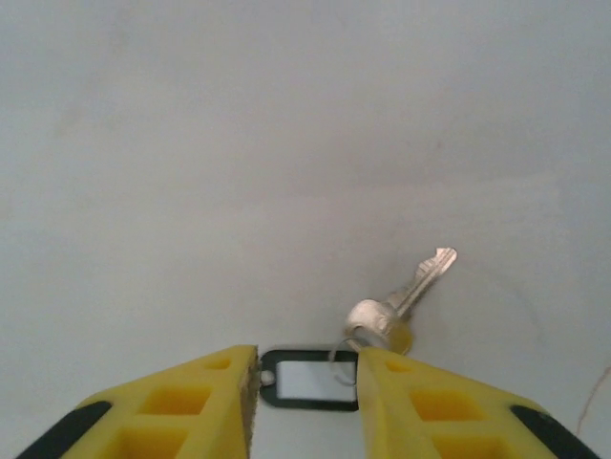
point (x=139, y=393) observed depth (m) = 0.067
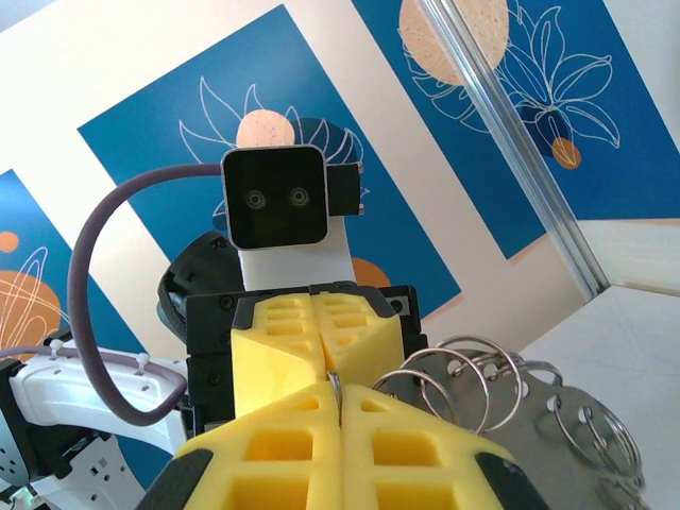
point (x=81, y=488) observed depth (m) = 0.382
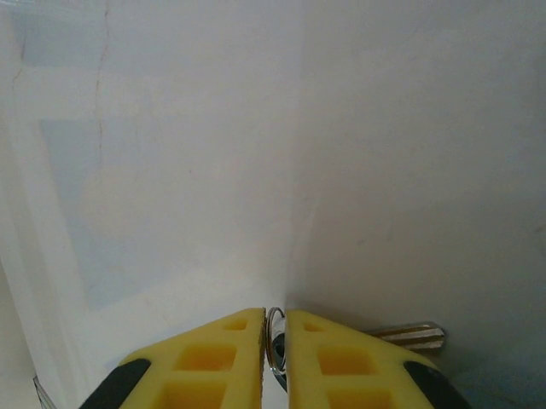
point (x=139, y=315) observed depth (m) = 0.184
